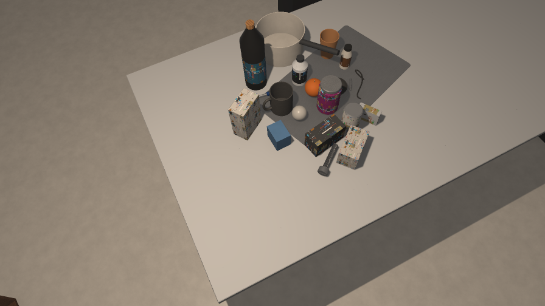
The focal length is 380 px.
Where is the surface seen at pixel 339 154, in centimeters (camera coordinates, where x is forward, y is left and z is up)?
(128.6, -23.0, -0.5)

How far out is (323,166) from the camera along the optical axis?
4.306 feet

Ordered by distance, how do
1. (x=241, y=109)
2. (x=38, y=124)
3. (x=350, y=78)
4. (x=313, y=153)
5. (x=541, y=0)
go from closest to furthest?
(x=241, y=109) → (x=313, y=153) → (x=350, y=78) → (x=541, y=0) → (x=38, y=124)

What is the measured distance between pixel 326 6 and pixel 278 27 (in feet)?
0.896

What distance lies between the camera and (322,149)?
1340 millimetres

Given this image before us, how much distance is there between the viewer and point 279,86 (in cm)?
142.0

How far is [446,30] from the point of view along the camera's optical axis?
64.17 inches

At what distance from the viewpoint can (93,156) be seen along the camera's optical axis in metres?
2.203

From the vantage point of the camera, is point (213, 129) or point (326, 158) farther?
point (213, 129)

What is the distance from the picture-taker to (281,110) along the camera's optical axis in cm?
141.1

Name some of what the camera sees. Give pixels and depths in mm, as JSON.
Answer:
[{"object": "jar", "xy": [329, 95], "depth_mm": 1332}, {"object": "pot", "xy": [285, 35], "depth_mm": 1640}, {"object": "can", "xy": [351, 115], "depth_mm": 1294}, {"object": "bottle", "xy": [346, 57], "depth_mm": 1482}]

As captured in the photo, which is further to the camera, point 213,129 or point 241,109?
point 213,129

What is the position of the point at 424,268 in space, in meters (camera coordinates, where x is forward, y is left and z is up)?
(1.848, -0.747, -0.571)

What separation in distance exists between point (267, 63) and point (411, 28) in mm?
658

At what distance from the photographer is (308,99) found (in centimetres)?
147.9

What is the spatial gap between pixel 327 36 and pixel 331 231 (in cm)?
79.8

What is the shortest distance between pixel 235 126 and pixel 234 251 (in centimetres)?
43.6

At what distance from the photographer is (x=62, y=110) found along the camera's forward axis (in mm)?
2364
